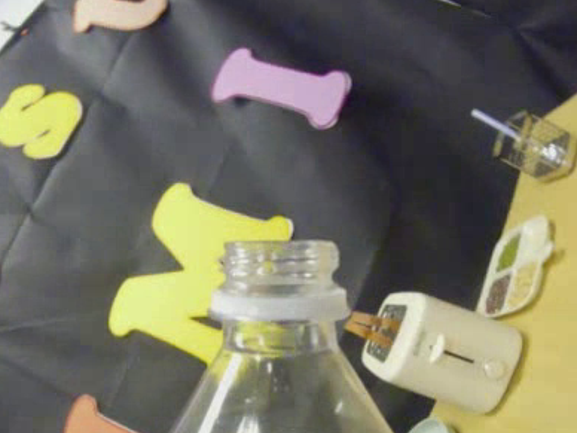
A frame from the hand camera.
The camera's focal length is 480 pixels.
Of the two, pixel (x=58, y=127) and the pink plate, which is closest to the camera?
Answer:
Not visible.
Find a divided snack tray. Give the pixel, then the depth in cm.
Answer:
(x=516, y=267), 66.1 cm
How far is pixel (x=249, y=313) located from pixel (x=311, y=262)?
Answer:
2.0 cm.
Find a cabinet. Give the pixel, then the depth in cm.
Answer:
Cabinet not visible.
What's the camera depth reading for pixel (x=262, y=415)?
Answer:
9.6 cm.
